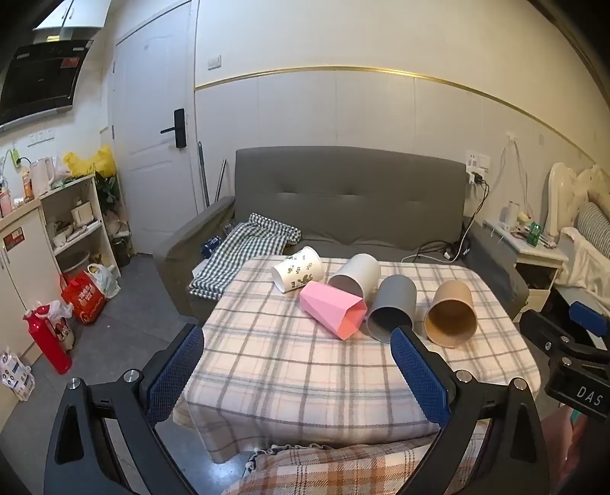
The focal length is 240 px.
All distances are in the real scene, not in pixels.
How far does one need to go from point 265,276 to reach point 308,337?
7.44 inches

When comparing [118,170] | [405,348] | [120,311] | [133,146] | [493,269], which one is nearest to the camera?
[405,348]

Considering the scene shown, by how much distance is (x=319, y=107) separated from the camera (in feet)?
3.150

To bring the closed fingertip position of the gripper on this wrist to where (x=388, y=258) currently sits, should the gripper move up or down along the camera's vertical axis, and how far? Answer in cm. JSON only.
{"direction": "up", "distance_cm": 4.6}

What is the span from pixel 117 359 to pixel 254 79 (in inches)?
60.79

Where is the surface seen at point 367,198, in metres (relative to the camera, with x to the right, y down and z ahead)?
(0.320, -0.284, 1.001)

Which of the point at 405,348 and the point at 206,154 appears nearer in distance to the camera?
the point at 405,348

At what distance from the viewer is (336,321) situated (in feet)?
1.021

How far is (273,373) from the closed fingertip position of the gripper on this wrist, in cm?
19.0

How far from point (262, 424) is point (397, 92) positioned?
1.281m

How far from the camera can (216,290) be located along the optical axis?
0.752m

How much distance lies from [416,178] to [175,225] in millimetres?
1517

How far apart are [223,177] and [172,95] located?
686 millimetres

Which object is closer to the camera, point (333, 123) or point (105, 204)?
point (333, 123)

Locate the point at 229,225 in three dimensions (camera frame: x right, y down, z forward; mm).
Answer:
(-333, -175, 1125)

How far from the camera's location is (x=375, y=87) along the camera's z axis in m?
0.844

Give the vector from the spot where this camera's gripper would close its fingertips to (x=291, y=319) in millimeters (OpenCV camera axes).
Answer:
(-9, 61, 245)

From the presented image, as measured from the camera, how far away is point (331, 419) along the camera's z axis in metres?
0.219

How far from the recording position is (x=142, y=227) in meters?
1.581

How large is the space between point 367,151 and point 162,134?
1.250 metres

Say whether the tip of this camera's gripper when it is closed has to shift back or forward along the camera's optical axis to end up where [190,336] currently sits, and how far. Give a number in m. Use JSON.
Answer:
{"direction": "back", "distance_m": 0.040}

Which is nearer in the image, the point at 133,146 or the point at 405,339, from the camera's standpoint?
the point at 405,339

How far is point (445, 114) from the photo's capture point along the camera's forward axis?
32.07 inches

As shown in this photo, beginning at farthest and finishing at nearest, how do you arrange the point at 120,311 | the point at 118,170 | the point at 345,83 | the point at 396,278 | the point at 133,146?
1. the point at 118,170
2. the point at 133,146
3. the point at 120,311
4. the point at 345,83
5. the point at 396,278

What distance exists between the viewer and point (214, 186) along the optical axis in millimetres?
1264

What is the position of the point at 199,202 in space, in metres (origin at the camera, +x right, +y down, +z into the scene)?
(-0.606, -0.366, 1.358)

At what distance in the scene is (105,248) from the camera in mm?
1323
